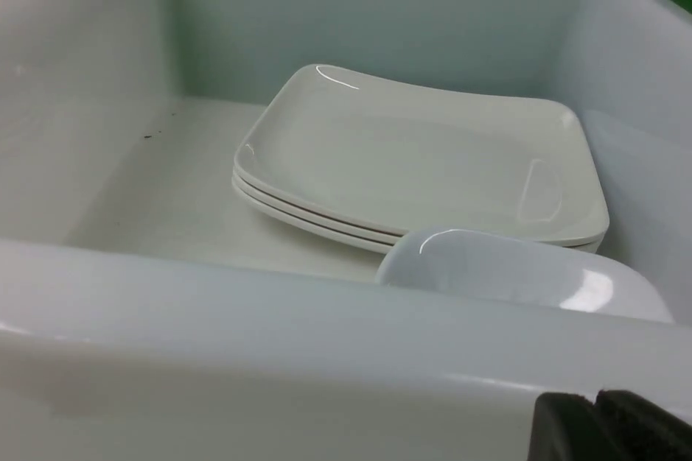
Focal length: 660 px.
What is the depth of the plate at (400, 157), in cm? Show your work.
Actual size ≈ 23.9 cm
Opposite edges: (249, 132), (600, 188)
Size in the image = √((600 - 249)² + (188 - 132)²) = 355 px
Depth = focal length · actual size / size in the image = 660 · 23.9 / 355 = 44.4 cm
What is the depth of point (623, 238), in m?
0.42
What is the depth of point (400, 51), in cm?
56.3
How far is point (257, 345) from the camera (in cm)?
13.0
